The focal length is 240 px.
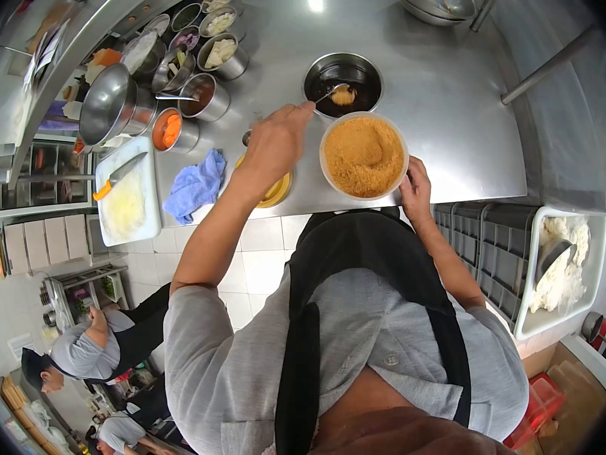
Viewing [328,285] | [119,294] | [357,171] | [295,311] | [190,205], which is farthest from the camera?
[119,294]

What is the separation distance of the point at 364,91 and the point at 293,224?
1034mm

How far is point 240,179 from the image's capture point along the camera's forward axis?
0.974 feet

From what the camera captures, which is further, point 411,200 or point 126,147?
point 126,147

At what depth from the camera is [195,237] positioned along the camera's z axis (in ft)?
1.08

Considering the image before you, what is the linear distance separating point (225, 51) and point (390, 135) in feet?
1.46

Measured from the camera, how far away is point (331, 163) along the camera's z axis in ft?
1.33

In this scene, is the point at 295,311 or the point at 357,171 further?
the point at 357,171

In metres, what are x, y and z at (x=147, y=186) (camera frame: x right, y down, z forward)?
(-0.471, -0.121, 0.590)

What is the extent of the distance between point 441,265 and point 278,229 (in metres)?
1.11

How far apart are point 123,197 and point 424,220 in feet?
2.88

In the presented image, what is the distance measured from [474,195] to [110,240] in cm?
118.8

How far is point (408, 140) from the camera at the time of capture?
1.466 feet

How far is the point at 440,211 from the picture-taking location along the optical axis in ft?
3.65

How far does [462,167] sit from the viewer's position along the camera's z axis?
431mm

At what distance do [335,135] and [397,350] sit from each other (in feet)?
1.05

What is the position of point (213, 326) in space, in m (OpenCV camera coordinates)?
(-0.110, 0.125, 0.260)

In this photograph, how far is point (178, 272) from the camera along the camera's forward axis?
325 millimetres

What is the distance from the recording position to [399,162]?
354 mm

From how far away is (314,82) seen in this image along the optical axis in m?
0.41

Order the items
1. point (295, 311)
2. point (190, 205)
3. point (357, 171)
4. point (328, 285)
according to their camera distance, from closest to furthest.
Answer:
1. point (295, 311)
2. point (328, 285)
3. point (357, 171)
4. point (190, 205)

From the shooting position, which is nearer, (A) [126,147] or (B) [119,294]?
(A) [126,147]

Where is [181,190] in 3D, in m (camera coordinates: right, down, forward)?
(-0.325, -0.099, 0.563)
